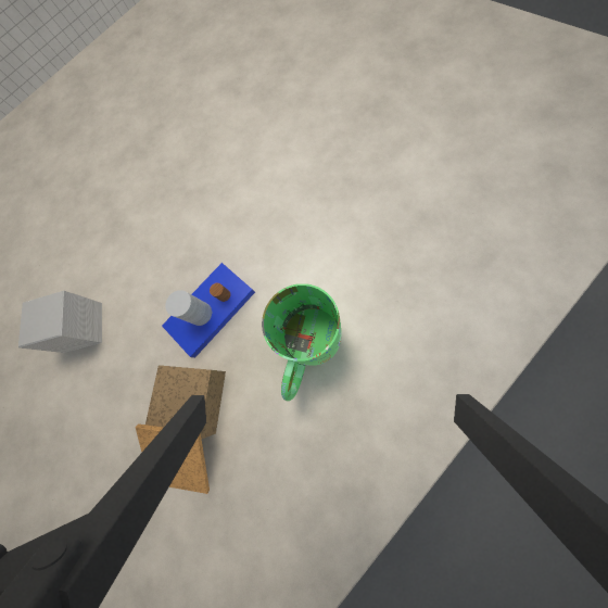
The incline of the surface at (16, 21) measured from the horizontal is 90°.
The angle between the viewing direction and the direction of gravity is 19°.
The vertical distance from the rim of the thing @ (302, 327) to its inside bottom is 8.2 cm.
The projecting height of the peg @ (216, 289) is 2.3 cm.
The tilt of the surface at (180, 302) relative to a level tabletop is 0°.
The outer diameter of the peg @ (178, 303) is 3.1 cm.
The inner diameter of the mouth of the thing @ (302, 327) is 7.1 cm.
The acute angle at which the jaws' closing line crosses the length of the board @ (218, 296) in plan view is 48°.
